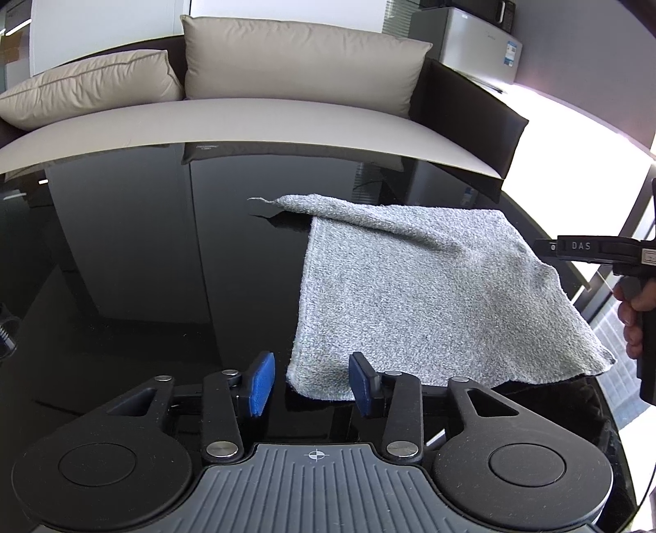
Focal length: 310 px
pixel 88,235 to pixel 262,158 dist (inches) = 10.2
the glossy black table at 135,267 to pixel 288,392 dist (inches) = 6.5
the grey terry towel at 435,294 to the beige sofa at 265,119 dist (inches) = 27.5
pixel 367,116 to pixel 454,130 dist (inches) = 13.8
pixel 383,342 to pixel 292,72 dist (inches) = 43.7
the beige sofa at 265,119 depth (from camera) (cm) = 71.4
